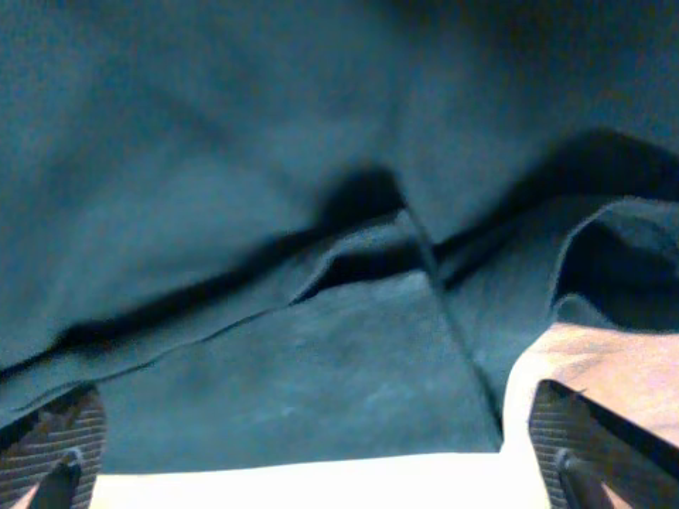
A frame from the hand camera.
- Could you estimate how far the spot at (470, 181) is from the camera?
- 0.161 m, roughly.
- how much deeper in the frame is the spot at (27, 366) than the spot at (666, 276)
- 0.032 m behind.
- distance from the spot at (27, 366) to the spot at (576, 245)?
- It's about 0.230 m.
- Checking: how far is the spot at (426, 390) from my camera right now?
- It's 0.196 m away.
- What's the distance from my viewpoint to the spot at (200, 192)?
- It's roughly 0.162 m from the lens.
